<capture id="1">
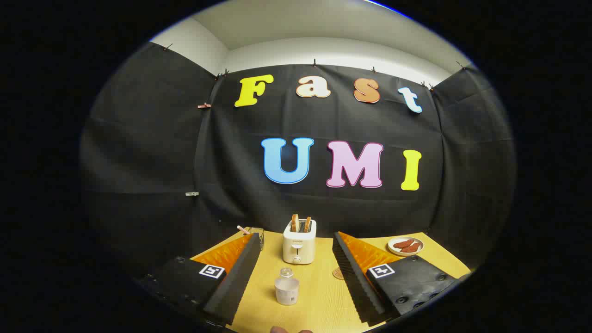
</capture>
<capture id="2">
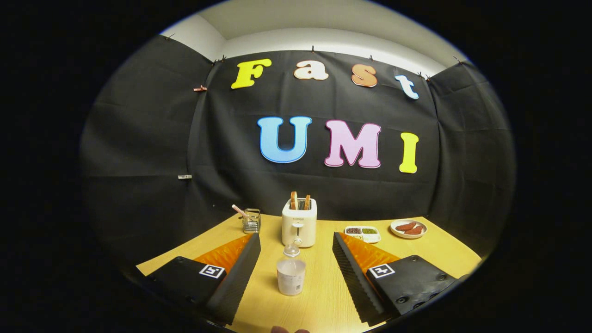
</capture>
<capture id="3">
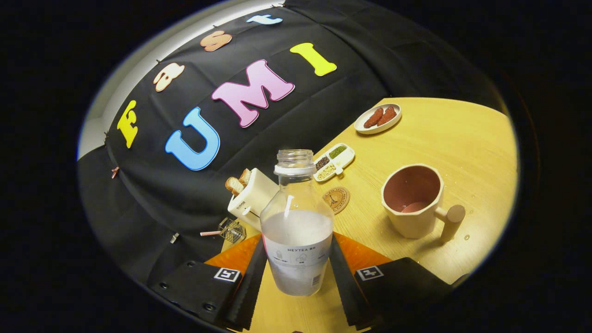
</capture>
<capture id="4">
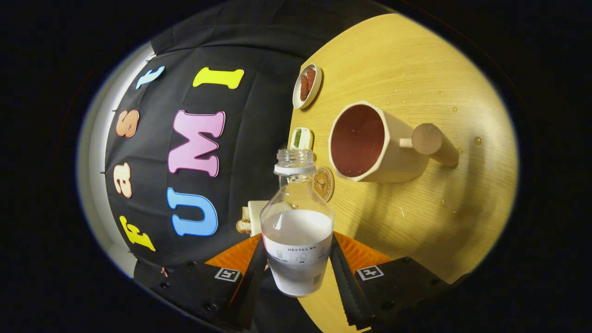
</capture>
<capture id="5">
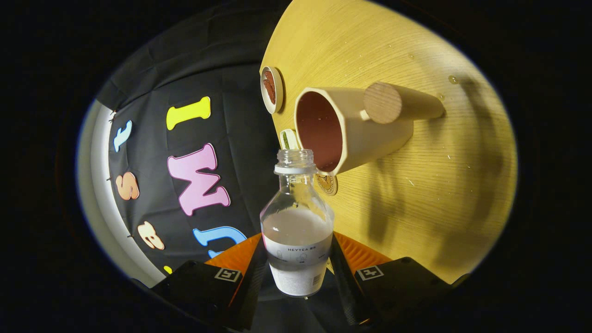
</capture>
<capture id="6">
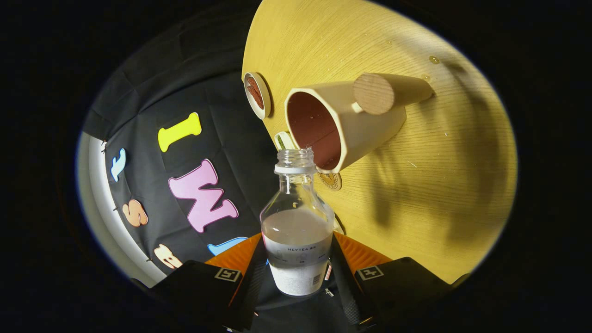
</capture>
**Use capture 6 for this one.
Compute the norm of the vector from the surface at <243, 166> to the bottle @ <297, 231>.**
Approx. 65.6cm

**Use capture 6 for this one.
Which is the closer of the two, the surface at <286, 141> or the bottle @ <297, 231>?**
The bottle @ <297, 231>

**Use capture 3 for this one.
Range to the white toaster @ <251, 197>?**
Approx. 35.7cm

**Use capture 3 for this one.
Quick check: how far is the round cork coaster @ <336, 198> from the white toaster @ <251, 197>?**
Approx. 21.4cm

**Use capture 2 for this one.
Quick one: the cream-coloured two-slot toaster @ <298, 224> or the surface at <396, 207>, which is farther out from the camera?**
The surface at <396, 207>

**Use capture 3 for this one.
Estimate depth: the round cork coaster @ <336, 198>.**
Approx. 37.5cm

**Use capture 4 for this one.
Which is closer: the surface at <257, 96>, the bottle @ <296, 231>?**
The bottle @ <296, 231>

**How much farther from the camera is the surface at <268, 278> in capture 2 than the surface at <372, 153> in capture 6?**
6.5cm

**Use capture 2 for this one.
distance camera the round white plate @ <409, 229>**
Approx. 51.9cm

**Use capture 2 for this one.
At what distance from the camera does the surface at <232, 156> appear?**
Approx. 80.5cm

